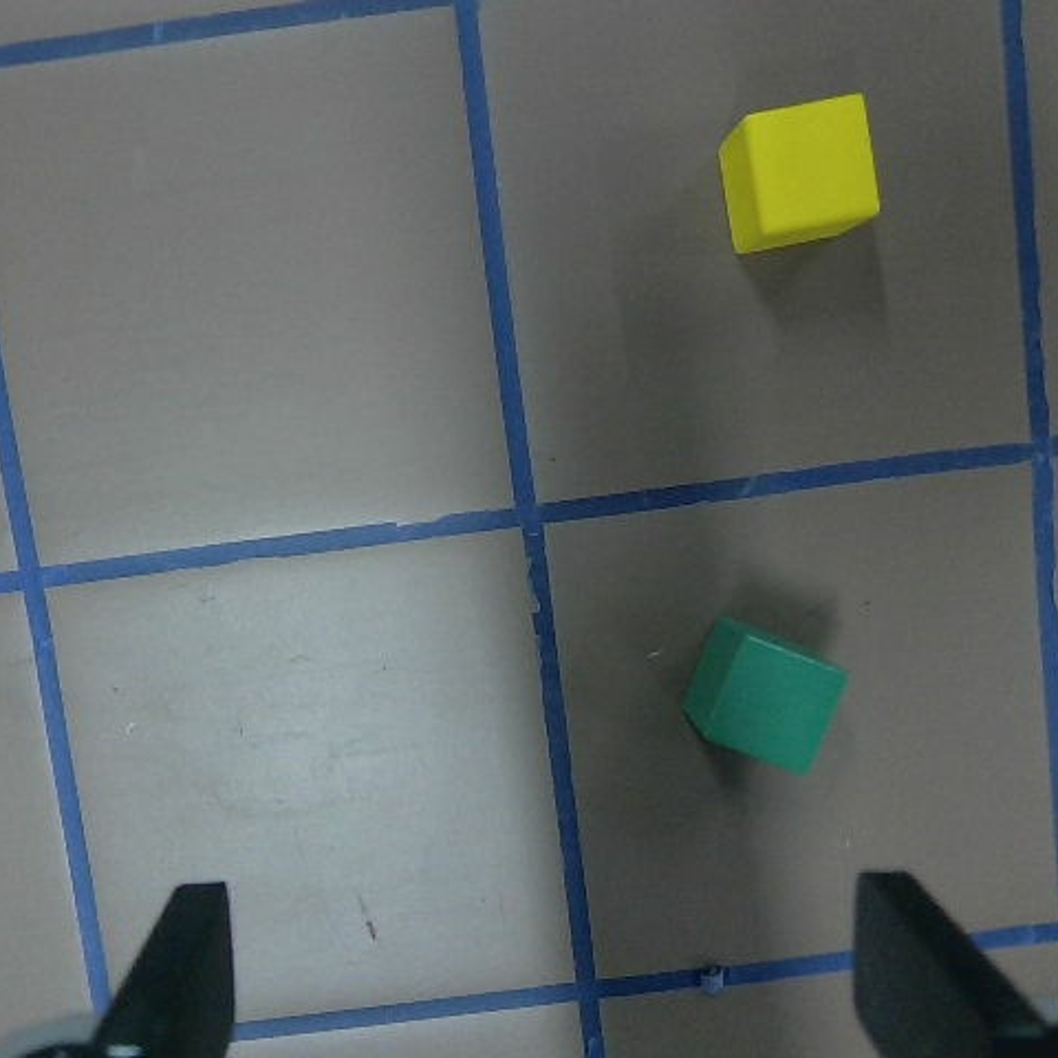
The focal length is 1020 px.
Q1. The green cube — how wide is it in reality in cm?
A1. 6.2

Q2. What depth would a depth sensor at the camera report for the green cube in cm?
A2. 44.9

